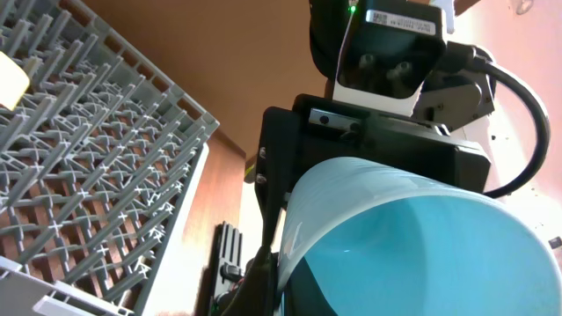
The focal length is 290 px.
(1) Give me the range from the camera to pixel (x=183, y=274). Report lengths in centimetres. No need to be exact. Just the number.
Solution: 49
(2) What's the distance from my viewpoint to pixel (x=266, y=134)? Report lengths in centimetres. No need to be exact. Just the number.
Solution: 15
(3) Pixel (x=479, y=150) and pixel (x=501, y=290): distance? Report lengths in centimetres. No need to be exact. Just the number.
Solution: 9
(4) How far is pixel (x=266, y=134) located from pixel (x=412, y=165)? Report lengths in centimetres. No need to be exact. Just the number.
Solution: 8
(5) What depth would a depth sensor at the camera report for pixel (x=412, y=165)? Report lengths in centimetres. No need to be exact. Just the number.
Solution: 16
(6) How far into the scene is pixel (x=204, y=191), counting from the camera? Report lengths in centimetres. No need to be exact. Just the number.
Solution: 67
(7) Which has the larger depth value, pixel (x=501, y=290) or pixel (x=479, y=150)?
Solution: pixel (x=479, y=150)
